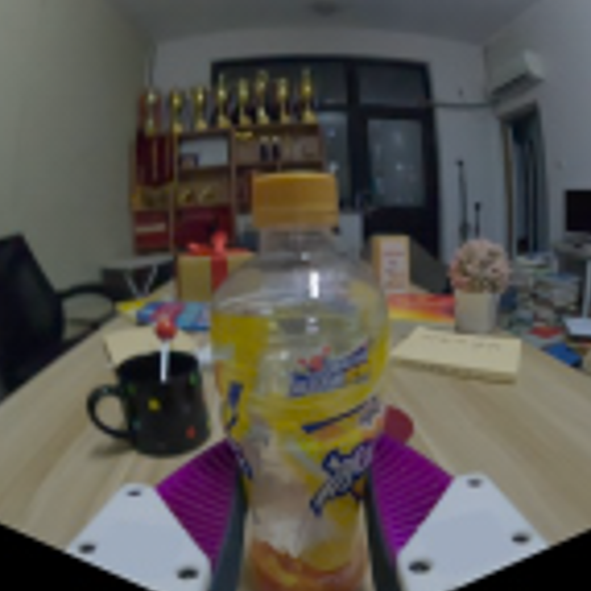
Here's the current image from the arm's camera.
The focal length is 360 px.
<question>Find the real distance, not the image one, between the surface at (270, 134) and the surface at (233, 126). Report lengths in metres.</question>
<answer>approx. 0.36 m</answer>
<question>What is the depth value of the surface at (64, 324), in metres?</question>
<answer>approx. 1.50 m</answer>
<question>How far from the camera would you say the surface at (266, 30) is, in metres?</question>
<answer>approx. 3.06 m</answer>
<question>Estimate depth: the surface at (233, 126). Report lengths in metres.</question>
<answer>approx. 3.05 m</answer>
<question>What's the range from the camera to the surface at (295, 452), in metres?</question>
<answer>approx. 0.11 m</answer>
<question>Give me the range from the camera to the surface at (68, 444). Report lengths in metres.</question>
<answer>approx. 0.30 m</answer>
<question>dist the surface at (295, 452) to the surface at (336, 76), in metres?</question>
<answer>approx. 3.88 m</answer>
<question>what is distance of the surface at (336, 76) to the camera
Report lengths in metres.</question>
<answer>approx. 3.20 m</answer>
